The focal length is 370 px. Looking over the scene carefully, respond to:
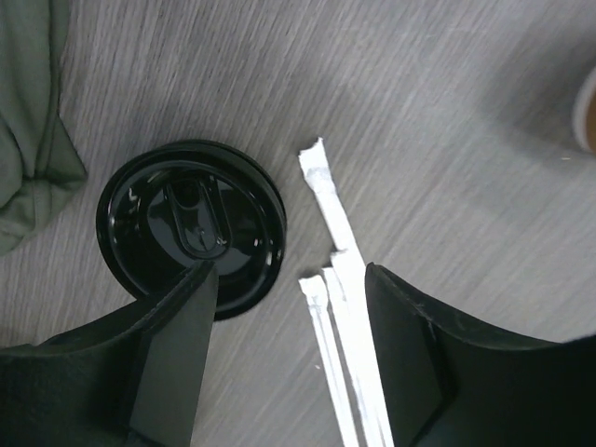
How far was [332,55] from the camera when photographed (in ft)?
0.563

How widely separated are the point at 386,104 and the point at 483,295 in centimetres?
14.1

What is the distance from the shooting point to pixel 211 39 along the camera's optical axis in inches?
6.66

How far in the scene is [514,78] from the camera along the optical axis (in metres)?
0.175

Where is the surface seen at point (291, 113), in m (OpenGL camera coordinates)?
(-0.003, 0.057, -0.184)

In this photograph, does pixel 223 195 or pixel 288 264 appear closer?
pixel 223 195

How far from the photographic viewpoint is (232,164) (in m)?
0.159

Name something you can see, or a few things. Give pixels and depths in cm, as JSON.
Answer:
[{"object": "crumpled grey-green cloth", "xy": [33, 121], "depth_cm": 17.0}]

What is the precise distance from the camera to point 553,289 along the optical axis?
232mm

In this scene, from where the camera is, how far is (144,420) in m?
0.078

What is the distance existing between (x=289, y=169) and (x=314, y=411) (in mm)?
203

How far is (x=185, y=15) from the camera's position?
165mm

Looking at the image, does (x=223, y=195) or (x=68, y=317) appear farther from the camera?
(x=68, y=317)

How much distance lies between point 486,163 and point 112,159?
0.202 metres

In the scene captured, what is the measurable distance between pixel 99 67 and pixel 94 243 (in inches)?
4.04

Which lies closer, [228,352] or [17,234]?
[17,234]

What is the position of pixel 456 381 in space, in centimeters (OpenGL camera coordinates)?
(2.9, -2.9, -6.7)

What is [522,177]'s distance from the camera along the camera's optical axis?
0.198 m
